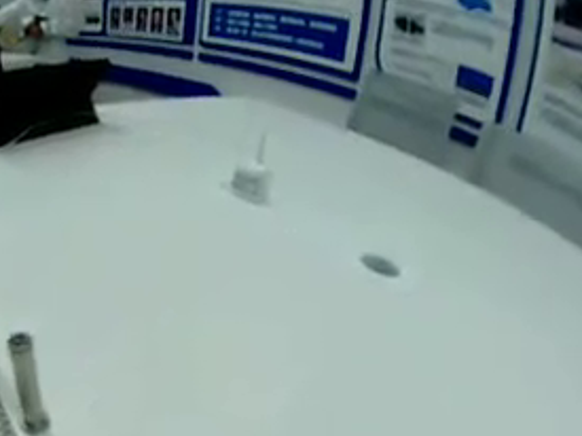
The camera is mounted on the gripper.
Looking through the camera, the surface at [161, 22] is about 3.005 m away.
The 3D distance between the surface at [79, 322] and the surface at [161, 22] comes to 3.237 m.
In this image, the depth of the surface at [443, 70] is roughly 1.954 m.
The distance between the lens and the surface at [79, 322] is 0.254 m.
